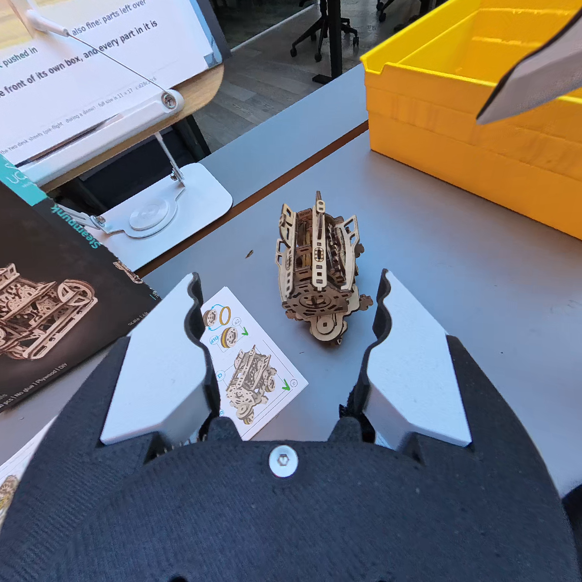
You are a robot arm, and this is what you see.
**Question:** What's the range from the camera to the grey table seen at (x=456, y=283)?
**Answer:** 223 millimeters

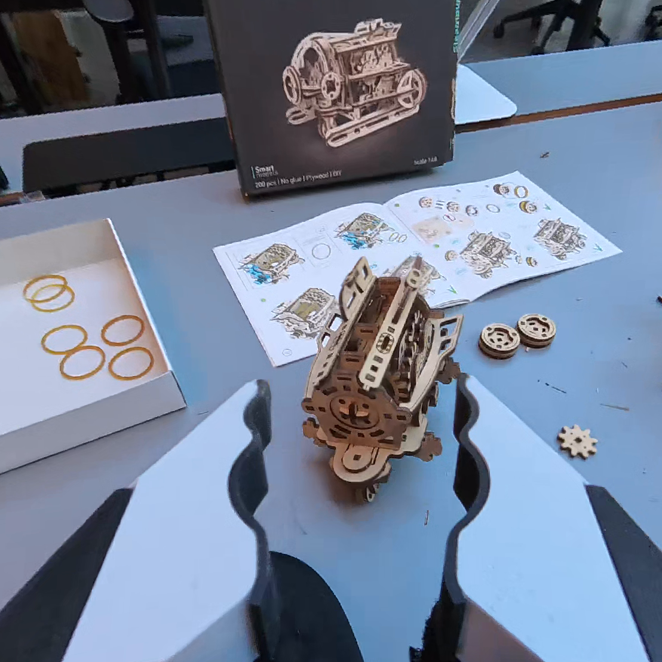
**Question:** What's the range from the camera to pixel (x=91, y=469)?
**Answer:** 264 millimeters

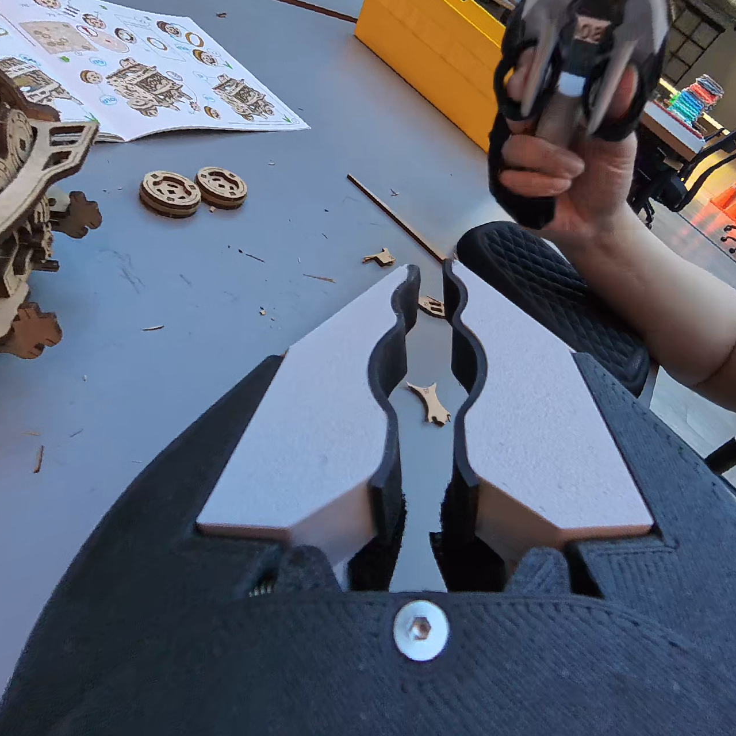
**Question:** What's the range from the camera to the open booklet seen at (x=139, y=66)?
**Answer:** 291 millimeters

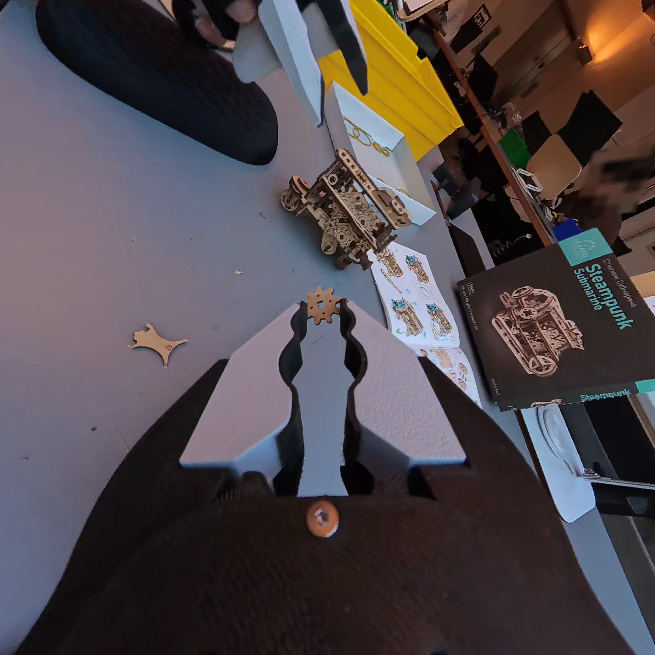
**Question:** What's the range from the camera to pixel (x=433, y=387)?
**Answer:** 83 millimeters

